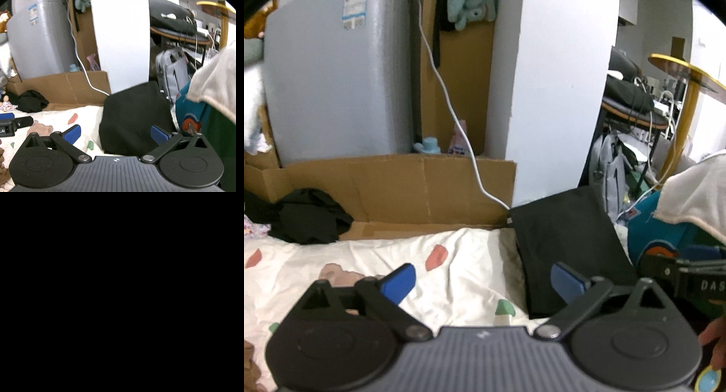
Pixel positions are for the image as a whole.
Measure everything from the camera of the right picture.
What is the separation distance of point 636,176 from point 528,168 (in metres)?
0.702

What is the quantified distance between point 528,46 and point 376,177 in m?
0.486

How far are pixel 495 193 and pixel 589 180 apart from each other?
0.306 meters

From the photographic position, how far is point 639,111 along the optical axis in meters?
0.565

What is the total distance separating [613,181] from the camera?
62.3cm

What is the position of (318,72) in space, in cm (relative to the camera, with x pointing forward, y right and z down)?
(37.5, -43.4, -36.8)

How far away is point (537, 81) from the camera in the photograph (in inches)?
16.36

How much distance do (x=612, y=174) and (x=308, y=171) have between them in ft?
3.070

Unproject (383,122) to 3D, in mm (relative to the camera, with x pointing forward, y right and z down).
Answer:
(523, -269, -243)

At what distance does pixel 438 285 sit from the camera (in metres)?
0.483

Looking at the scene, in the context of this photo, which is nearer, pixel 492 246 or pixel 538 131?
pixel 538 131

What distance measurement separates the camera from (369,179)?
0.546 metres

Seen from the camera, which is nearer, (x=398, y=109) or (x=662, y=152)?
(x=398, y=109)

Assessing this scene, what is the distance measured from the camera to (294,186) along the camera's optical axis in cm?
54.1

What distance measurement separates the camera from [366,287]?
0.084m

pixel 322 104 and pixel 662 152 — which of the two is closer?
pixel 322 104

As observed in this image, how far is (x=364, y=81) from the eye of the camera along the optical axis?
0.433 m

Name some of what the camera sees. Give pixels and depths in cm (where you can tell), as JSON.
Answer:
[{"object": "crumpled black garment", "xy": [307, 217], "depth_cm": 49.3}, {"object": "white pillar", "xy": [553, 91], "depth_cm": 43.2}, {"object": "low cardboard wall", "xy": [394, 186], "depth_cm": 56.4}, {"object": "white cable", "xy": [455, 120]}, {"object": "white sheet", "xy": [455, 260], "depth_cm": 52.9}, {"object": "folded black garment", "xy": [570, 240], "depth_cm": 50.3}]
